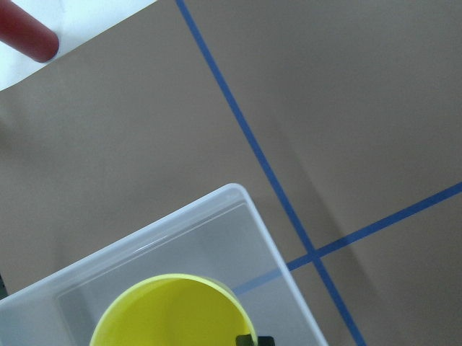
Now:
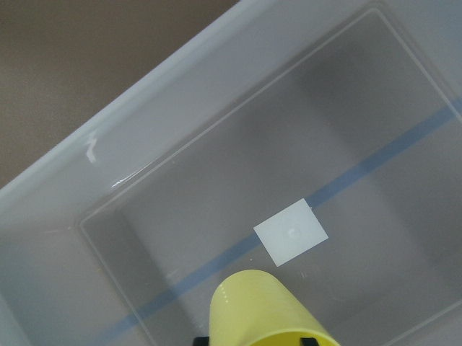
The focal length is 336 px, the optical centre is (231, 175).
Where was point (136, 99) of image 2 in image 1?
[86, 262]
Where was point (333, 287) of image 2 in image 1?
out of view
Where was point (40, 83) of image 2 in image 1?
[46, 205]
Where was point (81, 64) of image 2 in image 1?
[73, 198]
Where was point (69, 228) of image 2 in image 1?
[46, 302]
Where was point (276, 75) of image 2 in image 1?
[184, 231]
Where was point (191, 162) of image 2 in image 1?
[127, 274]
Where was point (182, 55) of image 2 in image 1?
[110, 248]
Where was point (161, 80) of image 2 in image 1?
[99, 255]
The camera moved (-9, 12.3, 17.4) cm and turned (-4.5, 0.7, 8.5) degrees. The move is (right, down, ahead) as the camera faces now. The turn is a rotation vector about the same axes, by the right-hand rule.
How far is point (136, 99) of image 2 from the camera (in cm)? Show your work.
Same point in image 1: (86, 262)
Lens distortion: small
Corrected for the turn = (86, 262) rotated by (4.5, -0.7, -8.5) degrees = (96, 255)
Parallax in y = 255 - 99 = 156 px
Pixels from centre = 255 - 175 = 80 px
Depth = (focal length × move down - pixels from centre × move ahead) / parallax = (336 × 12.3 - 80 × 17.4) / 156 = (4132.8 - 1392) / 156 = 2740.8 / 156 = 17.6 cm
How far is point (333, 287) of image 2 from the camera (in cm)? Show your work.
Same point in image 1: out of view, so can't triangulate
Estimated depth ≈ 24.9 cm
